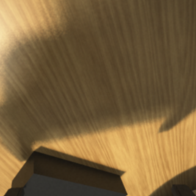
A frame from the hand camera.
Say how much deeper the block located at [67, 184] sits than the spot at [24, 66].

1.1 inches.

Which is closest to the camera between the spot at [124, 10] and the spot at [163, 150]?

The spot at [124, 10].

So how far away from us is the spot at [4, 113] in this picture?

3.8 inches.

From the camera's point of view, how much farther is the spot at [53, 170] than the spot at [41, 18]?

1.3 inches.

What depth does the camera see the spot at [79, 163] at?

5.2 inches.

